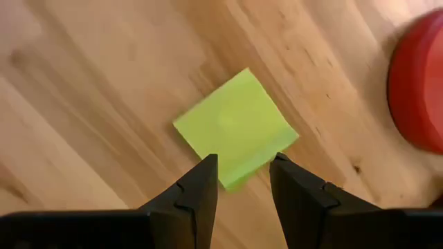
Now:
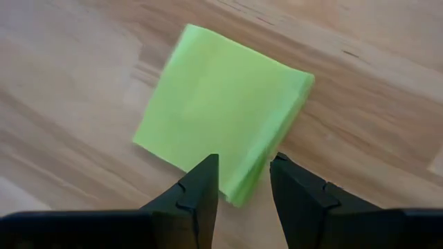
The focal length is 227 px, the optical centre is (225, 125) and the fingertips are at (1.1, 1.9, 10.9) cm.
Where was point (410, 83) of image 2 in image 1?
[334, 158]
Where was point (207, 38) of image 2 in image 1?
[254, 86]
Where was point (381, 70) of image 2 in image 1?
[326, 146]
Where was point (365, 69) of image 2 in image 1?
[320, 142]
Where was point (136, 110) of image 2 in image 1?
[181, 102]
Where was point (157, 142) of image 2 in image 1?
[191, 133]
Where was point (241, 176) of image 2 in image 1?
[242, 174]
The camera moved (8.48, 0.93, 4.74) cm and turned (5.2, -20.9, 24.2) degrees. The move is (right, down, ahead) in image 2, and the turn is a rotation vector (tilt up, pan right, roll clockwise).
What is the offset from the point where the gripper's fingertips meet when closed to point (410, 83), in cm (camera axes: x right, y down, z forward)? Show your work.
In image 1: (334, 158)
Lens distortion: small
With the camera's turn undone = (334, 158) rotated by (-5.2, 20.9, -24.2) degrees = (475, 108)
Shift in x = 475 - 410 = 65 px
Pixels from centre = 475 - 225 = 250 px
Depth = (focal length × move right - pixels from centre × move ahead) / shift = (227 × 8.48 - 250 × 4.74) / 65 = (1924.96 - 1185) / 65 = 739.96 / 65 = 11.4 cm
Right of the camera = (x - centre x) × depth / focal length = (410 - 225) × 11.4 / 227 = 9.3 cm
Down from the camera = (y - centre y) × depth / focal length = (83 - 125) × 11.4 / 227 = -2.1 cm
Offset = (right, down, depth) - fingertips = (9.3, -2.1, 11.4) - (1.1, 1.9, 10.9) = (8.2, -4.0, 0.5) cm
Between the fingers? no
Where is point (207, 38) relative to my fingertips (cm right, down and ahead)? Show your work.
In image 1: (254, 86)
Lens distortion: small
With the camera's turn undone = (254, 86) rotated by (-5.2, 20.9, -24.2) degrees = (326, 76)
Shift in x = 326 - 207 = 119 px
Pixels from centre = 326 - 225 = 101 px
Depth = (focal length × move right - pixels from centre × move ahead) / shift = (227 × 8.48 - 101 × 4.74) / 119 = (1924.96 - 478.74) / 119 = 1446.22 / 119 = 12.2 cm
Right of the camera = (x - centre x) × depth / focal length = (207 - 225) × 12.2 / 227 = -1.0 cm
Down from the camera = (y - centre y) × depth / focal length = (38 - 125) × 12.2 / 227 = -4.7 cm
Offset = (right, down, depth) - fingertips = (-1.0, -4.7, 12.2) - (1.1, 1.9, 10.9) = (-2.1, -6.6, 1.3) cm
Between the fingers? no
